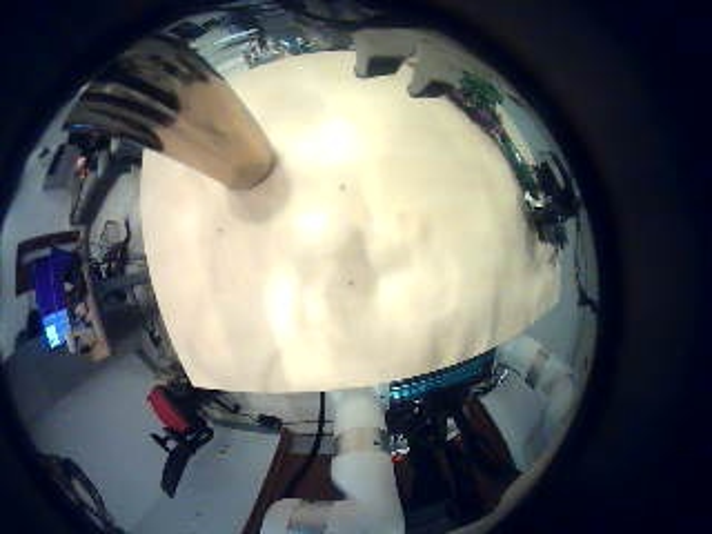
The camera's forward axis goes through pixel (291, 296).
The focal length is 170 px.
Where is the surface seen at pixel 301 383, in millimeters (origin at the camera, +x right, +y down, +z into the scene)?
(17, 158, 278)

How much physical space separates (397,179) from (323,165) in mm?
105

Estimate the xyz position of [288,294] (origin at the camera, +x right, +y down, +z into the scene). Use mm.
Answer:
(-6, -2, 248)

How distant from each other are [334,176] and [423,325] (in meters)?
0.252

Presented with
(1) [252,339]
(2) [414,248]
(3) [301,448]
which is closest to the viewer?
(2) [414,248]

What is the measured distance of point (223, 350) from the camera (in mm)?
306

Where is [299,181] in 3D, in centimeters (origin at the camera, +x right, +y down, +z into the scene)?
(1.0, -16.3, 20.7)

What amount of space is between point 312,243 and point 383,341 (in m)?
0.179

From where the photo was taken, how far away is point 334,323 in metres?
0.240

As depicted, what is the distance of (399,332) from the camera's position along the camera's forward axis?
8.65 inches

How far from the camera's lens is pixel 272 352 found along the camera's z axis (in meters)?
0.278

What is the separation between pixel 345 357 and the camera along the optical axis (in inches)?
9.71

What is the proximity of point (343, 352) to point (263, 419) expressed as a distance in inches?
59.39

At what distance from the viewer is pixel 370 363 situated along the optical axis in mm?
239

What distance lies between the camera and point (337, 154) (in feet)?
0.609

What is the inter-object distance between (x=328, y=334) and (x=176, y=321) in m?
0.320

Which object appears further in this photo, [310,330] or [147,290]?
[147,290]

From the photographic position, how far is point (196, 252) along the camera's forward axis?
27.1 cm

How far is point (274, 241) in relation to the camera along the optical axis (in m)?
0.235

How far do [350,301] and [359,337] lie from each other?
2.26 inches

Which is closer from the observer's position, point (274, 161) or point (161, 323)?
point (274, 161)

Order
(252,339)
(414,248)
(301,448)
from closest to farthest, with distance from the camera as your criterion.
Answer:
(414,248) → (252,339) → (301,448)

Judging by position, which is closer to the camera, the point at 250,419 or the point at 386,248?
the point at 386,248
